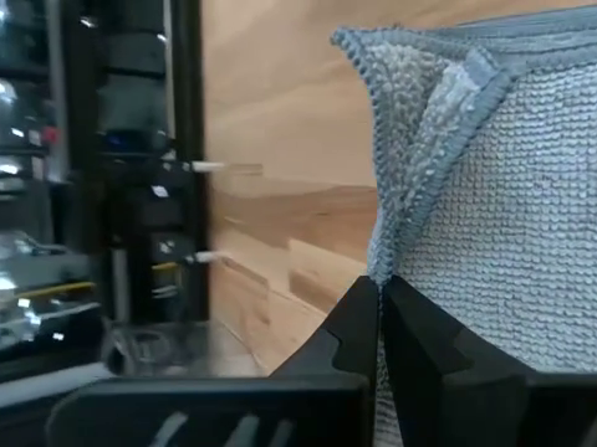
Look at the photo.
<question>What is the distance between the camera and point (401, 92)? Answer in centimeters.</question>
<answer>approximately 14.5 centimeters</answer>
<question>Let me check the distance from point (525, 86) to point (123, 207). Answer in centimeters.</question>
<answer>approximately 44.1 centimeters</answer>
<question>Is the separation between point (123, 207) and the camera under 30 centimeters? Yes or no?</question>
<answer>no</answer>
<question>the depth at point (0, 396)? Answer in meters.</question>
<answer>approximately 2.672 meters</answer>
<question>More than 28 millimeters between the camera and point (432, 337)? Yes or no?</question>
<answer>yes</answer>
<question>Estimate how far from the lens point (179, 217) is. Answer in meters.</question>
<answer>approximately 0.493 meters</answer>
